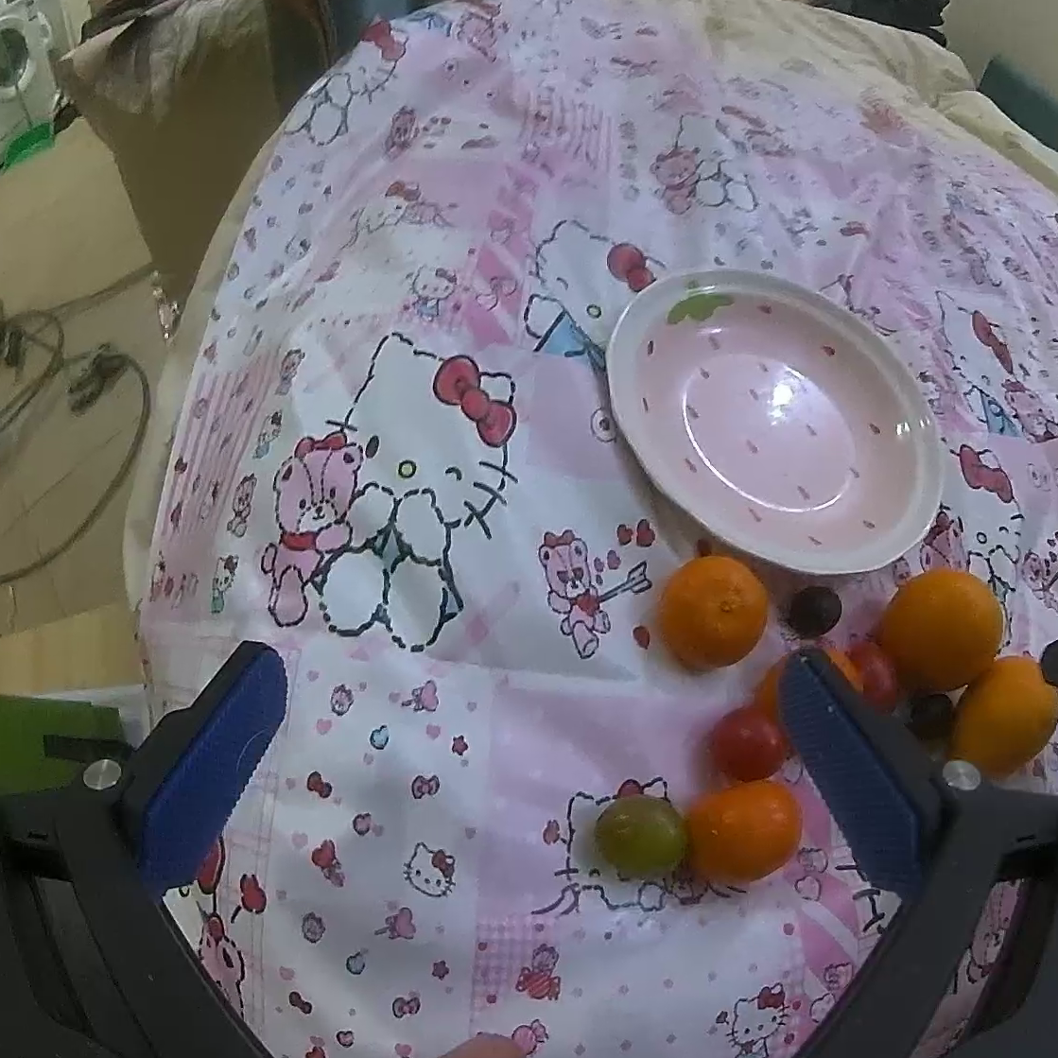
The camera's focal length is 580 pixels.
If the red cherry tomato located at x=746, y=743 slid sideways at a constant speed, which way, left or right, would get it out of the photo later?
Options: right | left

left

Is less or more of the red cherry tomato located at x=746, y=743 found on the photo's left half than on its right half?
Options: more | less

less

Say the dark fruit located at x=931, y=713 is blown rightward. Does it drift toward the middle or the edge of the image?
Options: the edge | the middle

the edge

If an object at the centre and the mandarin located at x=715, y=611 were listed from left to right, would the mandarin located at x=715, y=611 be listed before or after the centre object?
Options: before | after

after

